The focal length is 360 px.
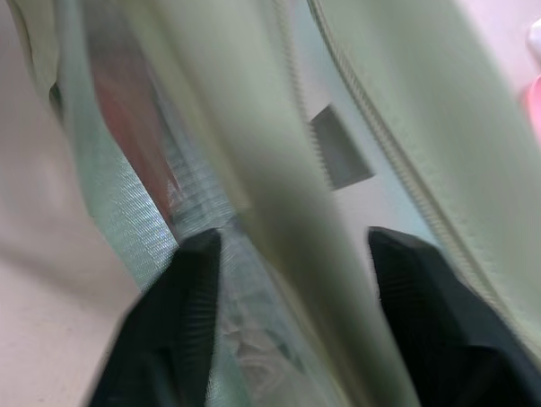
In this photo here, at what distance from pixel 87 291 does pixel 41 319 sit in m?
0.022

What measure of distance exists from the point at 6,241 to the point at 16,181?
2.9cm

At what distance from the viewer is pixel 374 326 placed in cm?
7.8

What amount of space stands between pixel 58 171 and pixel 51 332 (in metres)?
0.076

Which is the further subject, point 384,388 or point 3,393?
point 3,393

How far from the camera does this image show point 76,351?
0.525ft

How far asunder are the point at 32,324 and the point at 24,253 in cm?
3.2

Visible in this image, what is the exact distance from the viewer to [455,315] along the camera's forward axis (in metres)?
0.063

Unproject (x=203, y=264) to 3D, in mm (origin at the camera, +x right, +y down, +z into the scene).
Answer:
(-15, 13, 77)

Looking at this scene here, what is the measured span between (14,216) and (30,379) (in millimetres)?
73

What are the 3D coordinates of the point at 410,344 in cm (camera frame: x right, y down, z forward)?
(2.9, 2.9, 7.3)

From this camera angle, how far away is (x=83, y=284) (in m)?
0.167

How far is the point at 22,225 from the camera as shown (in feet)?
0.533

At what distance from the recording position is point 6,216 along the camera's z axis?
161mm

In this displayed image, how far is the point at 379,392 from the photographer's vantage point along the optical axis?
73mm

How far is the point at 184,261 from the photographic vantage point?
0.077 metres

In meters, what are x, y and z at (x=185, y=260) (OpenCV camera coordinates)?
(-0.019, 0.012, 0.078)

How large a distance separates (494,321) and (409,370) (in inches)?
0.75

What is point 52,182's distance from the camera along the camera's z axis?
0.557 ft
